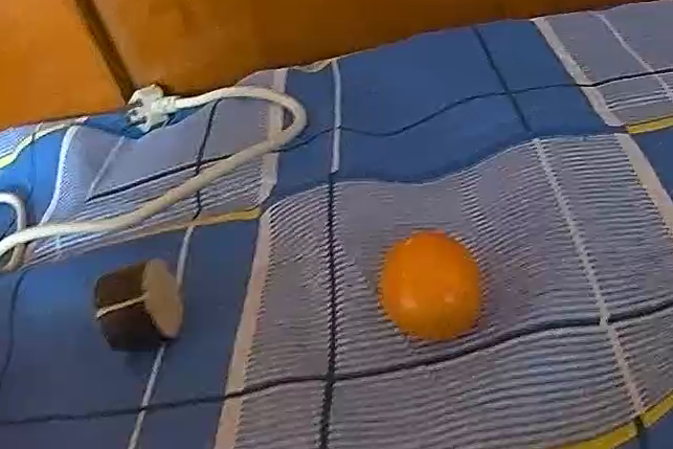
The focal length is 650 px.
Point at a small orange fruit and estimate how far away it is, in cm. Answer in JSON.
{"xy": [430, 278], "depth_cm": 20.5}
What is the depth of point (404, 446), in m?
0.19
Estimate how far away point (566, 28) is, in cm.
36.0
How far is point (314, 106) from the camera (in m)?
0.35
